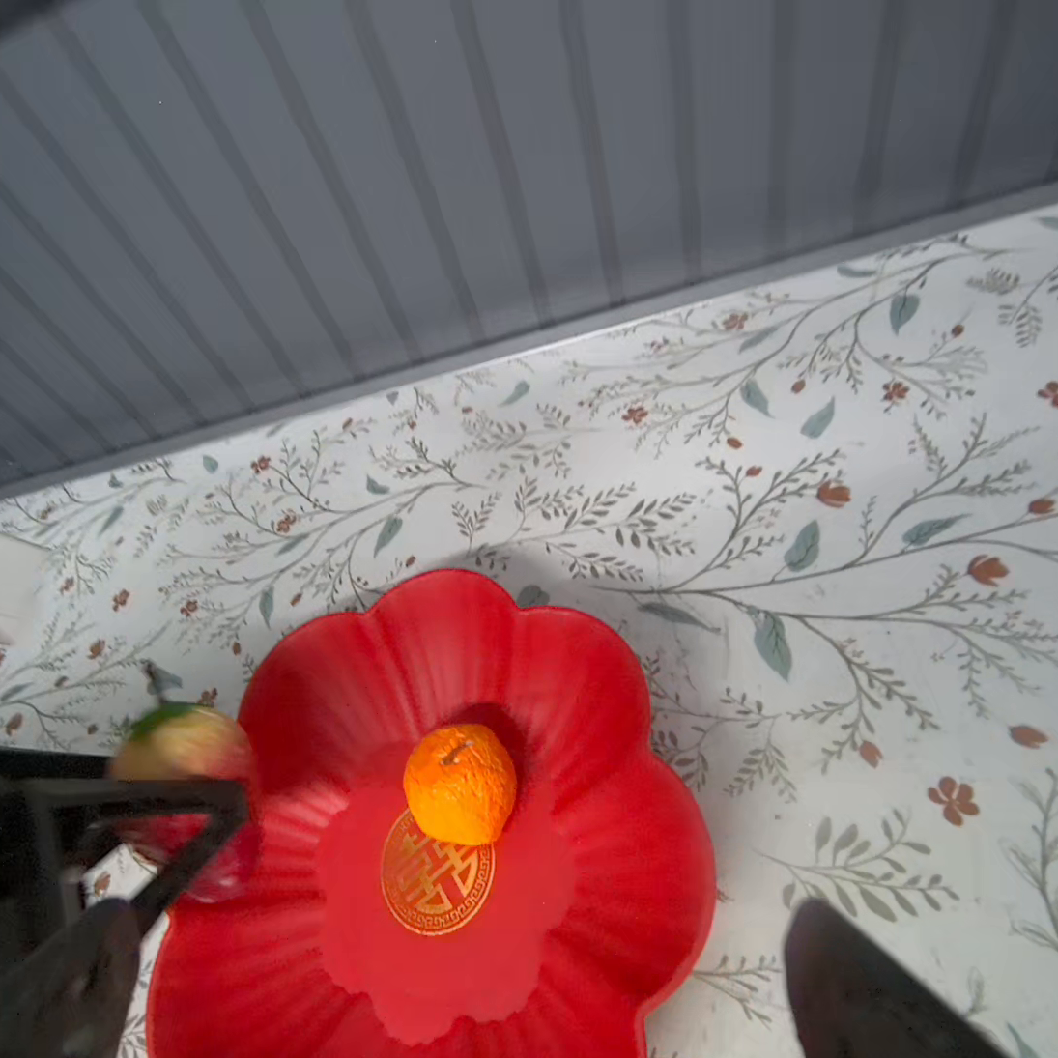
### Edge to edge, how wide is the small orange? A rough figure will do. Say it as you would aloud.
Five centimetres

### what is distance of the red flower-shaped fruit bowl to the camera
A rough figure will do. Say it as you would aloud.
Twenty-nine centimetres

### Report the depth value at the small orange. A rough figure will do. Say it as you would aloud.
Twenty-nine centimetres

